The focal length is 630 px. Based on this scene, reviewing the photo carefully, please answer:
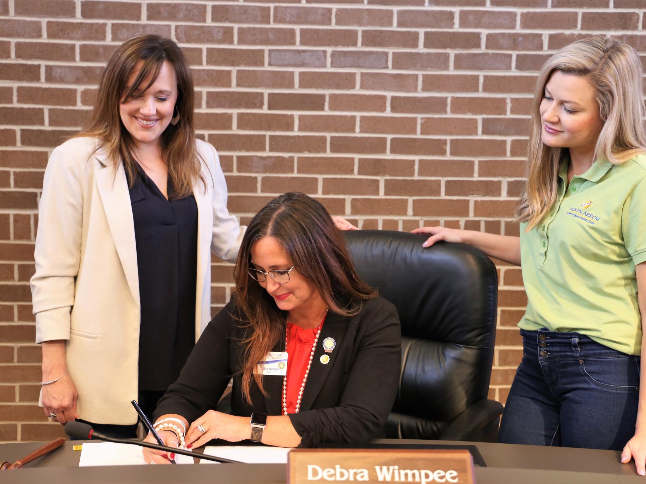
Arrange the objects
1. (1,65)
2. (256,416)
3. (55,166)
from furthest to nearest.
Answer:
(1,65)
(55,166)
(256,416)

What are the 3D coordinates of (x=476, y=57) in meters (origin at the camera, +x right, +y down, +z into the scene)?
(0.64, -0.77, 2.61)

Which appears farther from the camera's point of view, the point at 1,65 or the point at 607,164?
the point at 1,65

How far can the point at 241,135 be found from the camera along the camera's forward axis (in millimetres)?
2641

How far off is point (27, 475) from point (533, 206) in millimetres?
1291

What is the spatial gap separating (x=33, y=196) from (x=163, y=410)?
1533mm

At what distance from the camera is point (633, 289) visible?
1.44m

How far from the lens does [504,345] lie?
277cm

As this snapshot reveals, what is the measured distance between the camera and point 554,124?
1518 millimetres

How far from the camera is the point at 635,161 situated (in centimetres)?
142

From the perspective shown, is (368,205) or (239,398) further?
(368,205)

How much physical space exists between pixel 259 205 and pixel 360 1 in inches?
36.9

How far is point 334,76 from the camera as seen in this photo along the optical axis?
2613mm

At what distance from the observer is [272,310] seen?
1617 millimetres

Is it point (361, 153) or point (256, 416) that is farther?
point (361, 153)

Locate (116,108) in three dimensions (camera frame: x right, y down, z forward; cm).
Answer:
(-60, -39, 184)

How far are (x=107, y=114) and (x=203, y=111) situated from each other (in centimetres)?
79

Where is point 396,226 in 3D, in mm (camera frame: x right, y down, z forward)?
(316, -65, 2690)

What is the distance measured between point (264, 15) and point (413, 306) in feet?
4.69

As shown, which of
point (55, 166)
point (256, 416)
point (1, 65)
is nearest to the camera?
point (256, 416)

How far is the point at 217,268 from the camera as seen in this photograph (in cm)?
271

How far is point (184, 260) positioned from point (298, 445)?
78 cm

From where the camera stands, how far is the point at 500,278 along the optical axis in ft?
8.97
